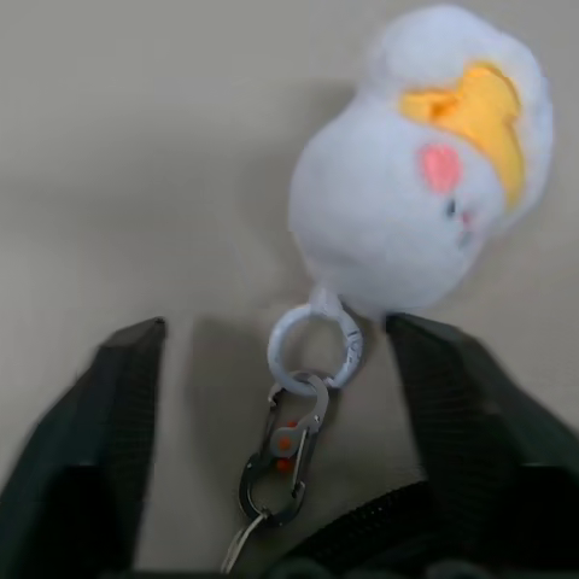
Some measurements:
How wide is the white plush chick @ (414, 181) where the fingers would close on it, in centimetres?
Just about 4.4 centimetres.
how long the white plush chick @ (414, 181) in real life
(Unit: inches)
It's 2.7 inches long.
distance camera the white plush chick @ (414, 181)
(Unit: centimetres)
That's 8.7 centimetres.
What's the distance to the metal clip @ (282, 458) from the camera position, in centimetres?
I'd estimate 10.3 centimetres.
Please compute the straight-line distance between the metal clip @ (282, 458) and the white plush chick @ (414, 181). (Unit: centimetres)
That's roughly 6.3 centimetres.
